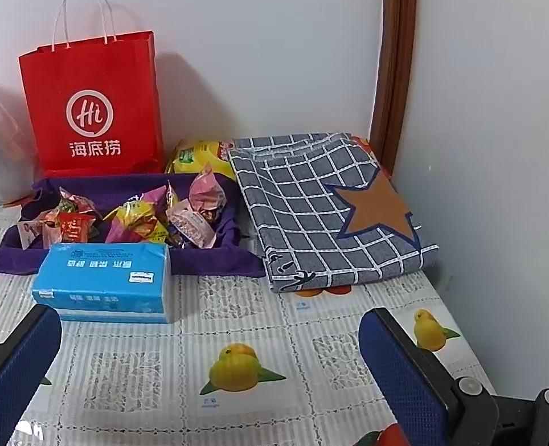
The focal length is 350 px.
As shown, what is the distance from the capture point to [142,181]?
1.879ft

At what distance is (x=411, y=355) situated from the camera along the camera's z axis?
8.7 centimetres

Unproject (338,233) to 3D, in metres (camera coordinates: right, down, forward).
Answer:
(0.095, 0.015, 0.515)

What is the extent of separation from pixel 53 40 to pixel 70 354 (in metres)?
0.56

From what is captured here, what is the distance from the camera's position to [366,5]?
23.74 inches

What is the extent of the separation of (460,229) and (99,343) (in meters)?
0.58

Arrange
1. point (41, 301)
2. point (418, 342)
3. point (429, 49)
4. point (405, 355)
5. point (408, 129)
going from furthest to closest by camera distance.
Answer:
point (408, 129) → point (429, 49) → point (418, 342) → point (41, 301) → point (405, 355)

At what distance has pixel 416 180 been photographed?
684 millimetres

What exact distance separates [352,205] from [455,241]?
8.32 inches

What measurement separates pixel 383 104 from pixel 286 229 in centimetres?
40.1

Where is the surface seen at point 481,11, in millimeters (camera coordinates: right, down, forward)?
(345, -317, 407)

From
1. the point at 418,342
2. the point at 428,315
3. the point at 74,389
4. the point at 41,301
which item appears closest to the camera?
the point at 74,389

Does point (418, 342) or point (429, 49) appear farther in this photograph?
point (429, 49)

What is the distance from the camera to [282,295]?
43.5 centimetres

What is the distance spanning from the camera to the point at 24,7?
1.445 ft

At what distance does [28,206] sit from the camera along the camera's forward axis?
17.92 inches

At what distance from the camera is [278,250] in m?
0.44

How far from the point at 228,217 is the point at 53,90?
1.165 feet

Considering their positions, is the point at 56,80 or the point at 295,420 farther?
the point at 56,80

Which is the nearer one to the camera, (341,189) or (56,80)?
(56,80)

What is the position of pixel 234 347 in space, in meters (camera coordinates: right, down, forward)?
(-0.040, 0.136, 0.365)

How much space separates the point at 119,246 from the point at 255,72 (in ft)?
1.44

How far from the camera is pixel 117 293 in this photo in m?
0.34
